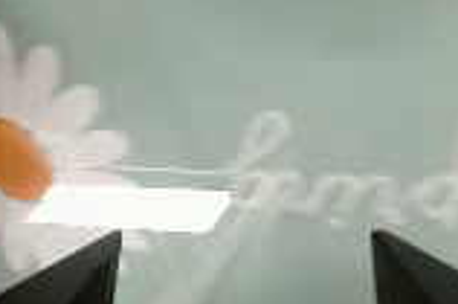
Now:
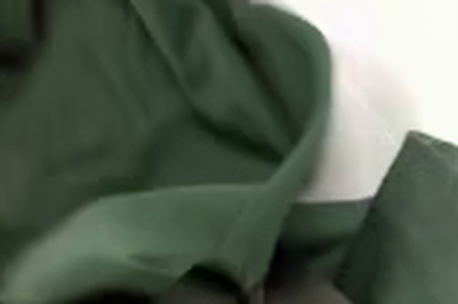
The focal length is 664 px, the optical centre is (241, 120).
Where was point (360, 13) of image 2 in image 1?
out of view
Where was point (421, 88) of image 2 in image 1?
out of view
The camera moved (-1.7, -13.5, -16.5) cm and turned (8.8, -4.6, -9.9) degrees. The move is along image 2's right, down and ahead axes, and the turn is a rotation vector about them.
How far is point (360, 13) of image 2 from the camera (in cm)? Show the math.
Match in image 1: out of view, so can't triangulate
Depth by eye ≈ 32.2 cm
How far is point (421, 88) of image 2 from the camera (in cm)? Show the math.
Match in image 1: out of view, so can't triangulate
Depth by eye ≈ 31.6 cm
